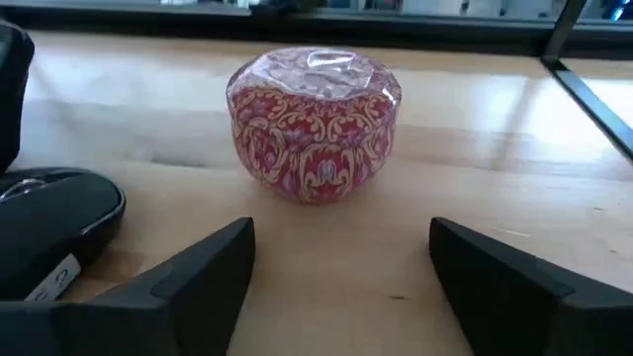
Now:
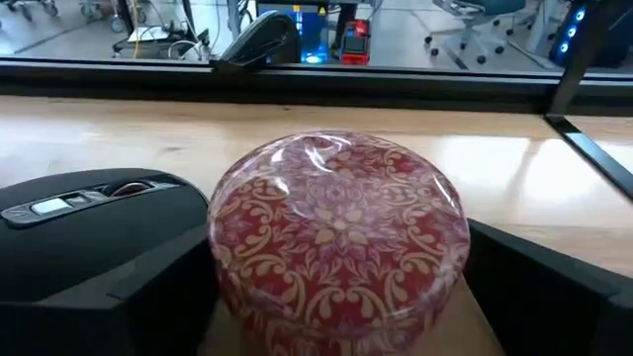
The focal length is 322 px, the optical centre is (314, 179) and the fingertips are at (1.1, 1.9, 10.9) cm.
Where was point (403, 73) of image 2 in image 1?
[414, 17]
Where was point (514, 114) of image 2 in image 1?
[516, 56]
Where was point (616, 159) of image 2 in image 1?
[596, 94]
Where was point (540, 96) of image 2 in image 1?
[539, 40]
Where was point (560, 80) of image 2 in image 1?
[555, 25]
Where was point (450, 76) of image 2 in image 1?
[458, 20]
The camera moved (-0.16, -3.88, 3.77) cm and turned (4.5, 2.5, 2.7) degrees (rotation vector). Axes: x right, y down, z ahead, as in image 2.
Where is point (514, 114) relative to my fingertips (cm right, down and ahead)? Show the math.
Match in image 1: (516, 56)
Lens distortion: small
With the camera's turn undone = (516, 56) rotated by (-4.5, -2.5, -2.7) degrees = (487, 78)
Shift in y = 78 - 114 = -36 px
Pixels from centre = 78 - 179 = -101 px
Depth = (focal length * move down - pixels from centre * move ahead) / shift = (322 * (-3.88) - (-101) * 3.77) / (-36) = (-1249.36 - (-380.77)) / (-36) = -868.59 / (-36) = 24.1 cm
Right of the camera ≈ 15.2 cm
Down from the camera ≈ -5.0 cm
From the fingertips = (right, down, depth) - fingertips = (15.2, -5.0, 24.1) - (1.1, 1.9, 10.9) = (14.1, -6.9, 13.2) cm
Between the fingers? no
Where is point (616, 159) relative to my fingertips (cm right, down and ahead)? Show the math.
Match in image 1: (596, 94)
Lens distortion: small
With the camera's turn undone = (596, 94) rotated by (-4.5, -2.5, -2.7) degrees = (564, 111)
Shift in x = 564 - 616 = -52 px
Pixels from centre = 564 - 314 = 250 px
Depth = (focal length * move right - pixels from centre * move ahead) / shift = (322 * (-0.16) - 250 * 3.77) / (-52) = (-51.52 - 942.5) / (-52) = -994.02 / (-52) = 19.1 cm
Right of the camera ≈ 18.2 cm
Down from the camera ≈ -1.2 cm
From the fingertips = (right, down, depth) - fingertips = (18.2, -1.2, 19.1) - (1.1, 1.9, 10.9) = (17.1, -3.1, 8.2) cm
Between the fingers? no
